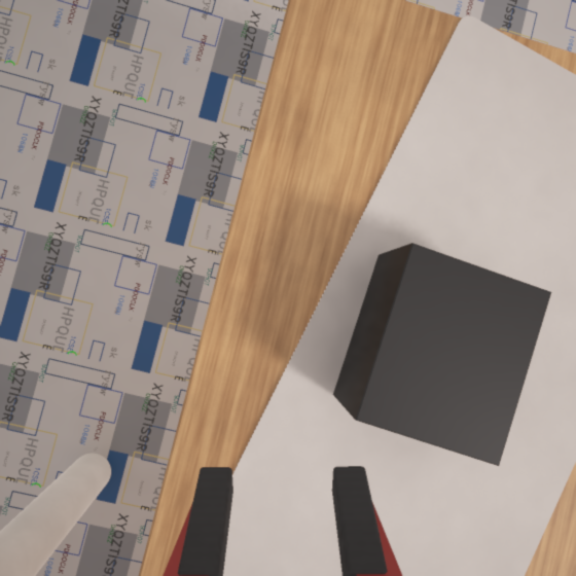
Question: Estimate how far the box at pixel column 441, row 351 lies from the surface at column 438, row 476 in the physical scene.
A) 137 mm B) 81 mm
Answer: A

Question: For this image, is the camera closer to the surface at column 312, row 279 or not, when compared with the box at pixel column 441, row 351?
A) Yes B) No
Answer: B

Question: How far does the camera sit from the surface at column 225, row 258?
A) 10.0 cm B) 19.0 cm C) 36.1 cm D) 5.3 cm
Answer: C

